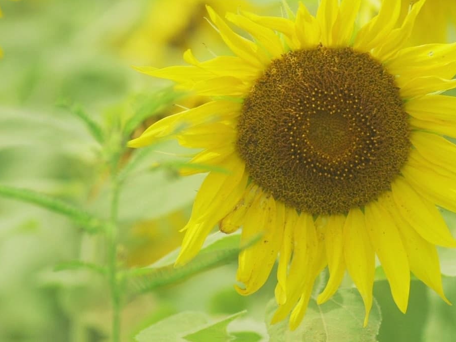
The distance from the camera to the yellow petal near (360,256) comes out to 69.6 cm.
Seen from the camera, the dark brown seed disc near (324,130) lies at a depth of 71.0 cm.
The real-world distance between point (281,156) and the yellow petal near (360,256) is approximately 7.3 cm.
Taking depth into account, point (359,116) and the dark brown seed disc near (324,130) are 2.2 cm apart.
